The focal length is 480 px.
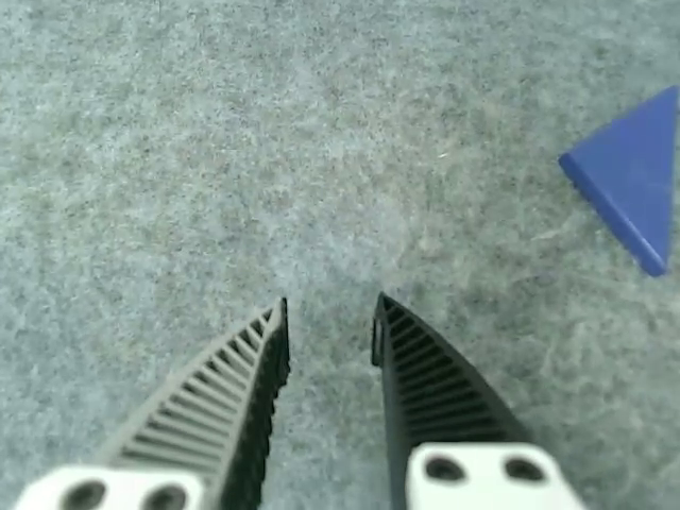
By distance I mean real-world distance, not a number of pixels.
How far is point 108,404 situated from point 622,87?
0.196 m

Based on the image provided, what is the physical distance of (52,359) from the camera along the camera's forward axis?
14.9 centimetres

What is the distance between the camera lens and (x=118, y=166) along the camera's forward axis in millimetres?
166

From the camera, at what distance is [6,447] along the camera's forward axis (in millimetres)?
143

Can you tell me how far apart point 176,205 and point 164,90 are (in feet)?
0.148

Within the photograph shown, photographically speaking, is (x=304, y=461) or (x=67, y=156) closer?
(x=304, y=461)

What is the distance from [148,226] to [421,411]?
0.113 meters

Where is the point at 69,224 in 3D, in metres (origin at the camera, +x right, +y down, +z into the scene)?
(-0.090, -0.010, 0.161)

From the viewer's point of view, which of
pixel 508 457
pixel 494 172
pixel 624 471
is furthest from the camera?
pixel 494 172

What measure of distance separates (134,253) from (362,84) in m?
0.097

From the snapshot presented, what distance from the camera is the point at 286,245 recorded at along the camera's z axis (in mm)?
155

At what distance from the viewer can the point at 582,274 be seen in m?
0.148

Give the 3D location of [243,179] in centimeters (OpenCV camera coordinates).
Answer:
(-3.2, -2.6, 16.2)

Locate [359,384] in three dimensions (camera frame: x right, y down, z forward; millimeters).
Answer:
(6, 38, 143)

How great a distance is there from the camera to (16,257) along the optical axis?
158 millimetres

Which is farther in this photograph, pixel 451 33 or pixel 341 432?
pixel 451 33

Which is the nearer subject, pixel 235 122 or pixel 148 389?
pixel 148 389

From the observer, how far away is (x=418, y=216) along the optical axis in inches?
6.13

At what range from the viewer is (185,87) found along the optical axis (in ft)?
0.568

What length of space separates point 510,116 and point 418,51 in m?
0.041

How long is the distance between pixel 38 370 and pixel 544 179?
171 millimetres

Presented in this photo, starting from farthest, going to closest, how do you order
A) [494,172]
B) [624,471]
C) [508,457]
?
[494,172]
[624,471]
[508,457]

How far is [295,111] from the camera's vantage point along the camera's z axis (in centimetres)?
16.9
